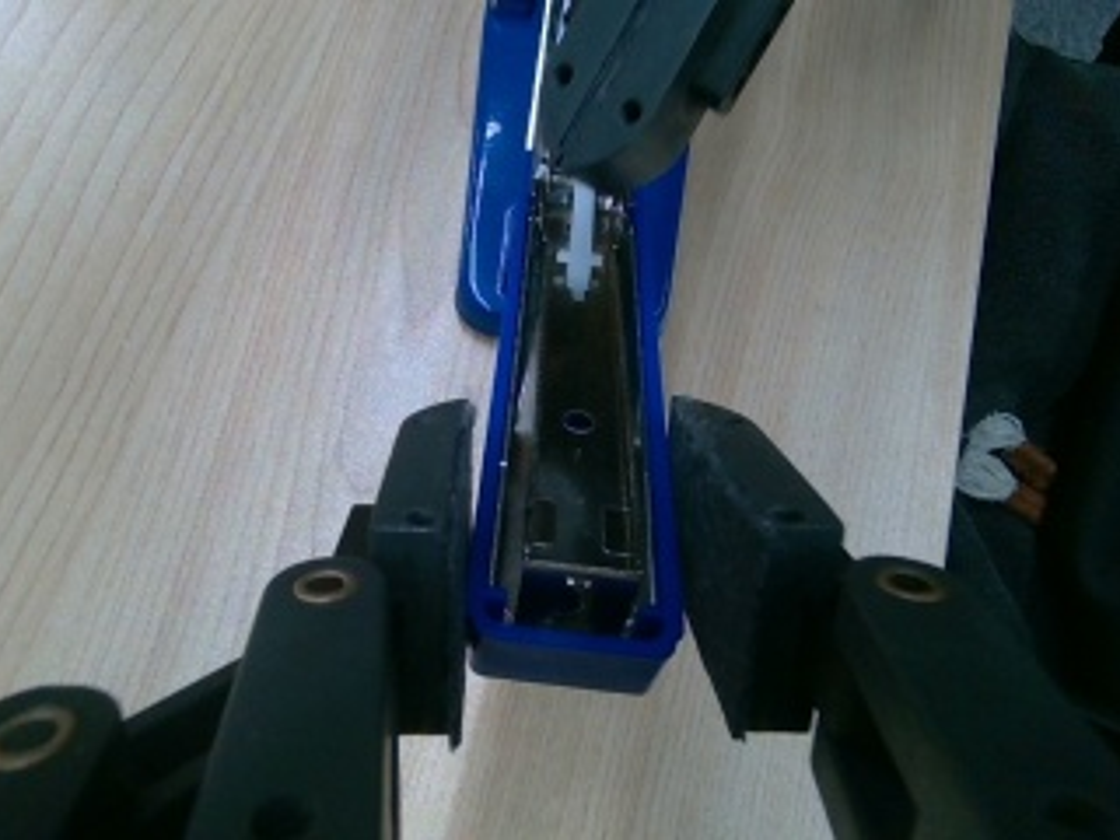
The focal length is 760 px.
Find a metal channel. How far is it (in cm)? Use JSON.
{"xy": [575, 491], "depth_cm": 8.2}
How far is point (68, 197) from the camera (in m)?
0.19
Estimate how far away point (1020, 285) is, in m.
0.24
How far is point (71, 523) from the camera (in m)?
0.17
